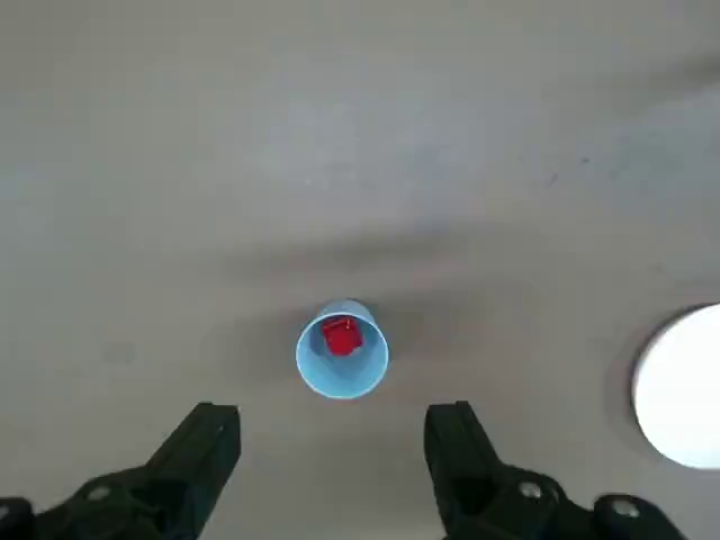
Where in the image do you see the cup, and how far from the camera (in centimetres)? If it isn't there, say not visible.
[343, 350], 39.3 cm
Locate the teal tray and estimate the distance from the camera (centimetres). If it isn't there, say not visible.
not visible
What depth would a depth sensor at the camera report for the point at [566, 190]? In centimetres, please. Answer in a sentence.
The distance from the camera to the point at [566, 190] comes out to 42.2 cm.
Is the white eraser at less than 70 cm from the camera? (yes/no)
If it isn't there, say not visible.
not visible
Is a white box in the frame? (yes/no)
No
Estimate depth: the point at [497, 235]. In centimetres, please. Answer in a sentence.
The point at [497, 235] sits 42.8 cm from the camera.
